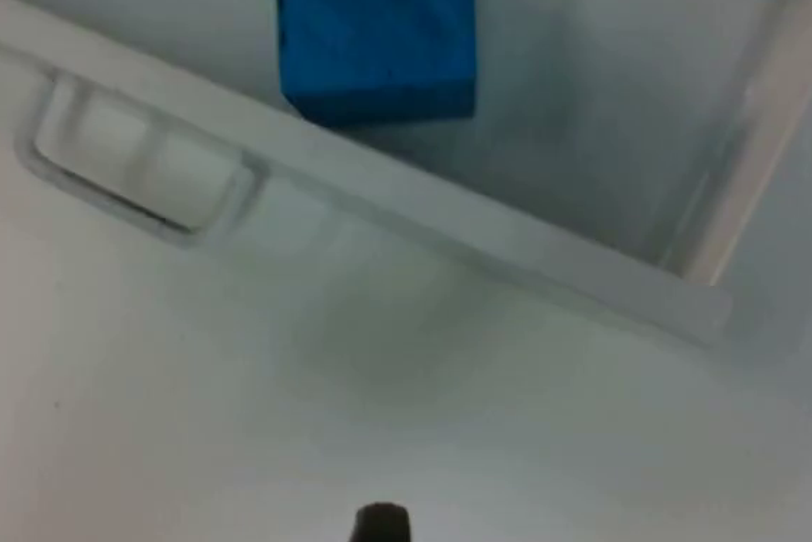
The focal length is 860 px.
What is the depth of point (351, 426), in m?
0.261
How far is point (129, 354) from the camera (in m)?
0.268
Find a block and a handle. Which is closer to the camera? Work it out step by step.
Block: pixel (378, 38), depth ≈ 21.2 cm
Handle: pixel (136, 167), depth ≈ 27.4 cm
Depths: 21.2 < 27.4
Answer: block
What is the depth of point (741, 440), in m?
0.252
